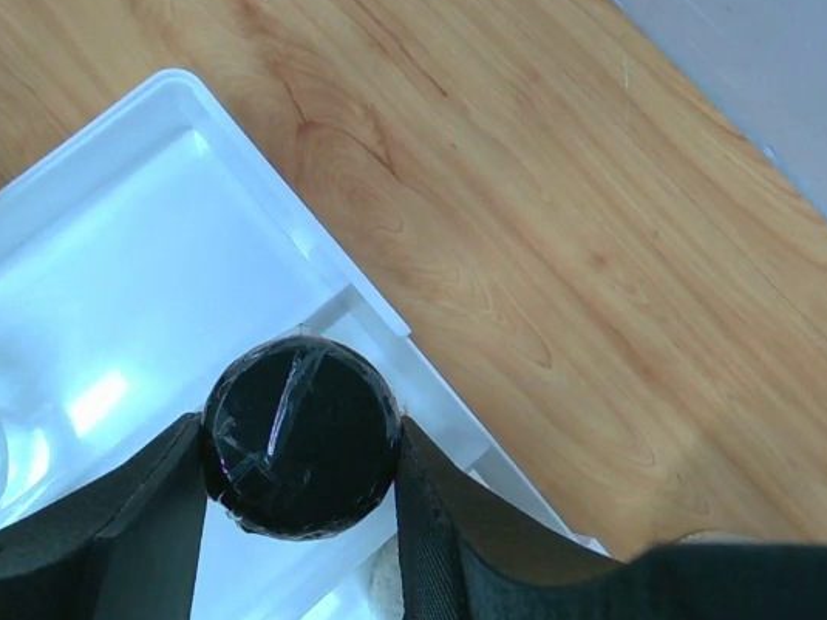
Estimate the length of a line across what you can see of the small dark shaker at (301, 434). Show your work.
Real size ≈ 4.1 cm
Opposite edges: (301, 334), (301, 540)
Size in pixels = 540 - 334 = 206 px
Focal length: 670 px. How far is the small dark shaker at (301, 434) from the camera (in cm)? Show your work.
Depth = focal length * real size / size in pixels = 670 * 4.1 / 206 = 13.3 cm
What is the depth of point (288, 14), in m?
0.297
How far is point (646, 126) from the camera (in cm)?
30.8
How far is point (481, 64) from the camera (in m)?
0.303
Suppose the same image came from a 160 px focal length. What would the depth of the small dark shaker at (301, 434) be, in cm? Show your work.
Depth = focal length * real size / size in pixels = 160 * 4.1 / 206 = 3.2 cm
